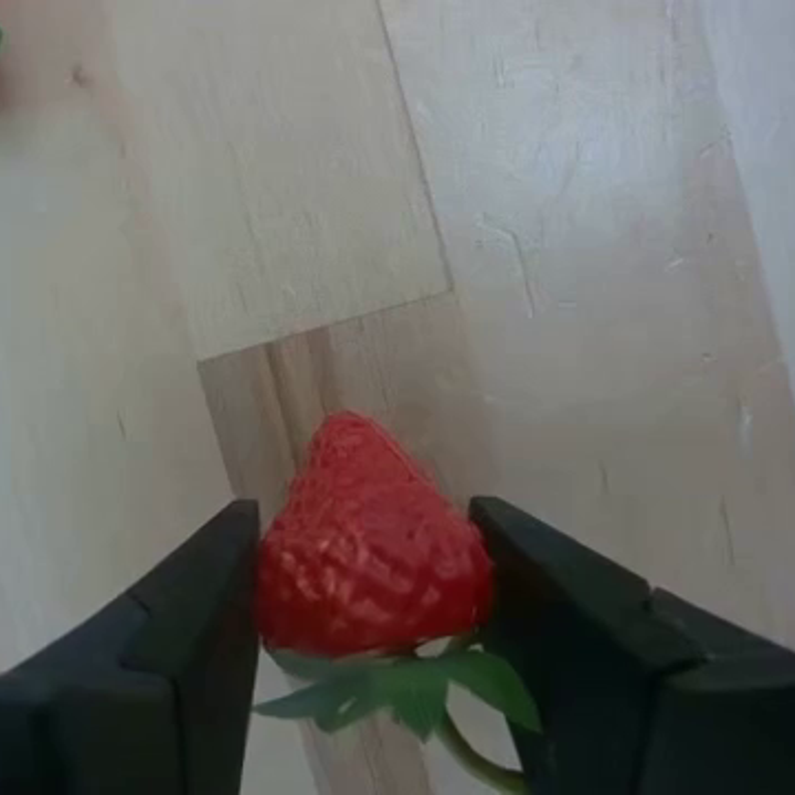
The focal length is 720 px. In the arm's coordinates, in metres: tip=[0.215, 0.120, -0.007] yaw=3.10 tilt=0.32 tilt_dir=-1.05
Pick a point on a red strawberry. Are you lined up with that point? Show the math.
Red strawberry: pixel (374, 562)
Where the gripper would land: (366, 524)
Error right in the image: about 0.003 m
Error up in the image: about 0.002 m
Image right, in the arm's axes = (cos(yaw), sin(yaw)) = (cos(3.10), sin(3.10)) = (-0.999, 0.042)
Image up, in the arm's axes = (-sin(yaw), cos(yaw)) = (-0.042, -0.999)
Move = error right * image right + error up * image up = 0.003 * (-0.999, 0.042) + 0.002 * (-0.042, -0.999) = (-0.003, -0.002) m
New position = tip + move = (0.215, 0.120) + (-0.003, -0.002) = (0.212, 0.118) m
Length of the move = sqrt((-0.003)^2 + (-0.002)^2) = 0.004 m
Lined up (within 0.02 m)? 0.004 < 0.02, so yes
